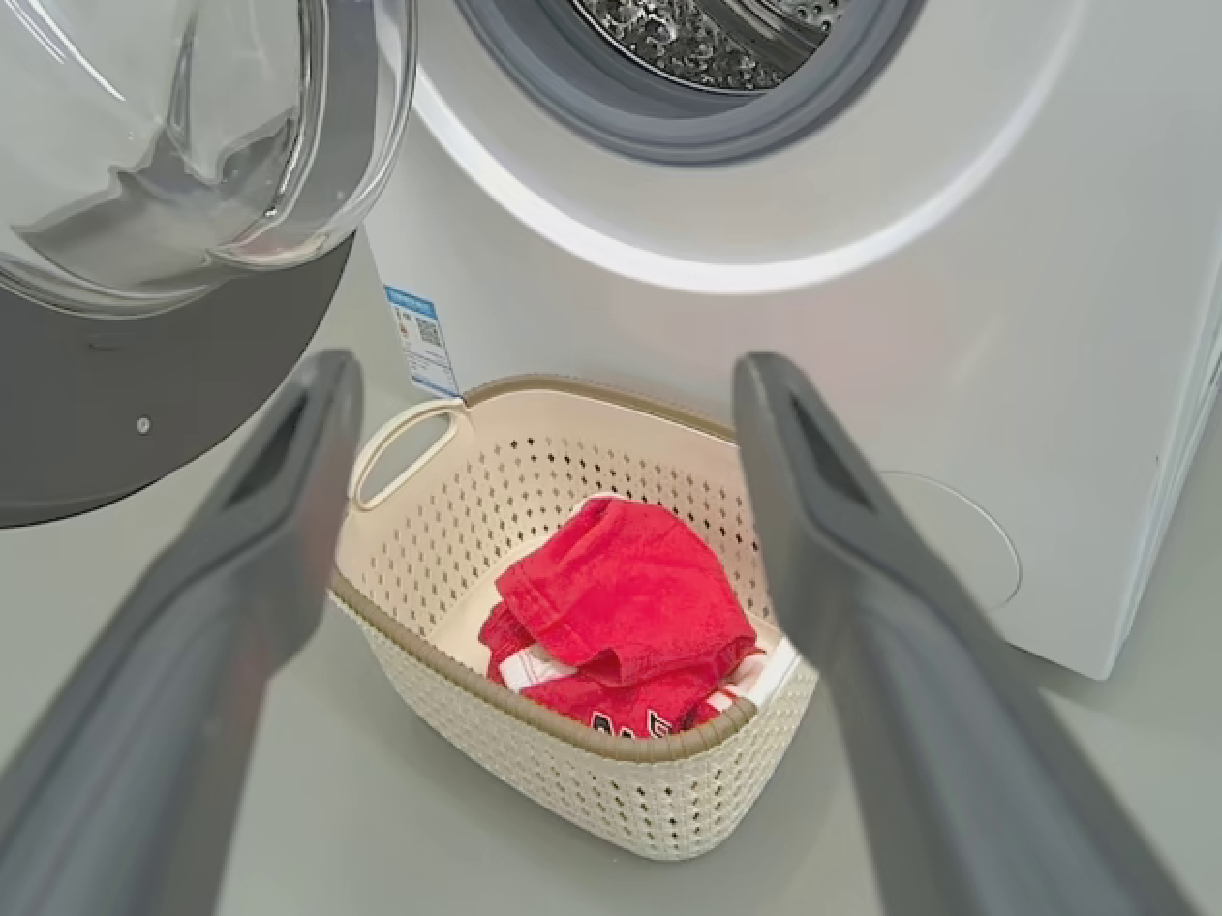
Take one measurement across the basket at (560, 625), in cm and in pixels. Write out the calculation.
Actual size ≈ 23.6 cm
Edges: (482, 766), (678, 413)
Size in the image = sqrt((678 - 482)^2 + (766 - 413)^2) = 404 px
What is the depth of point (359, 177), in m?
0.471
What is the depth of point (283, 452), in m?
0.095
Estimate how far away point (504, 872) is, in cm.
52.1
